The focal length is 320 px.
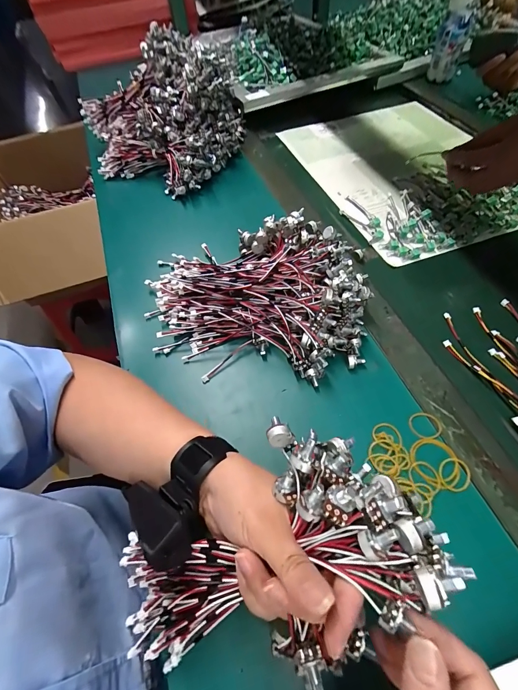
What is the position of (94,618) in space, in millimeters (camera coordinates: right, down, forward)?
(-118, 196, 232)

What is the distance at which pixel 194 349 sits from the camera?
40.4 centimetres

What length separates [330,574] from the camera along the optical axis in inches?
7.31

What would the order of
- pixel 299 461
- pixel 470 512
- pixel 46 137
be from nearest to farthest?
1. pixel 299 461
2. pixel 470 512
3. pixel 46 137

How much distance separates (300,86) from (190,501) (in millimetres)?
816

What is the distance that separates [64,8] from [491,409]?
113.8cm

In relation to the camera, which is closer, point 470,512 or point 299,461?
point 299,461

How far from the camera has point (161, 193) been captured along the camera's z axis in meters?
0.57

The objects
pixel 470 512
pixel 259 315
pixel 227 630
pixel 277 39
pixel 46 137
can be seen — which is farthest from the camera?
pixel 46 137

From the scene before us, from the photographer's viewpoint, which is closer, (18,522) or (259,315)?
(18,522)

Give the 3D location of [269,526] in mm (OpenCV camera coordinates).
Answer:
(6, 112, 199)

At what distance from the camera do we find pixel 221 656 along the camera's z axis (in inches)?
9.92

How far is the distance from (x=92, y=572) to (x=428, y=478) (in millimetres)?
304

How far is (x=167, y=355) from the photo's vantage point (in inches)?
16.10

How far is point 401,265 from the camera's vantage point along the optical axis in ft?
1.57

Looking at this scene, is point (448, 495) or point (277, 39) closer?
point (448, 495)

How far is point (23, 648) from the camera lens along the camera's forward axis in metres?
0.18

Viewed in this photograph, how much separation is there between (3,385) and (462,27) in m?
1.04

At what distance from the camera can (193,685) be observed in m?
0.24

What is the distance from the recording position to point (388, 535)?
0.565 feet

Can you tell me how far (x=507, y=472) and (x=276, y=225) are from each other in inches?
14.27

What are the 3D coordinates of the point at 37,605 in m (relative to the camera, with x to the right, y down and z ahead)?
(-0.133, 0.157, 0.193)

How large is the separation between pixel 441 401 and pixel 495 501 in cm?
10.1
